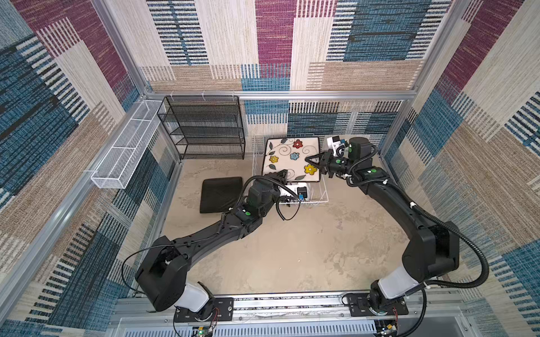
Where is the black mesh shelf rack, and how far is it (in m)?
(203, 127), 1.117 m
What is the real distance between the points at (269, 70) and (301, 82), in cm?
15.3
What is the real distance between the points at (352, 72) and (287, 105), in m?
0.313
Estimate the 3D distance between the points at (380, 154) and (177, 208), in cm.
114.8
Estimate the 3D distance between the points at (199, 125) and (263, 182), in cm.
68.9
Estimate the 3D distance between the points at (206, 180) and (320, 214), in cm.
60.2
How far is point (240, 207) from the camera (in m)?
0.627
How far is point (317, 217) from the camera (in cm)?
100.0
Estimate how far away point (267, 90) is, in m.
0.964
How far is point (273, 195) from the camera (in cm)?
67.4
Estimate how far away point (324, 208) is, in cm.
100.7
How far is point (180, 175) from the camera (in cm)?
114.9
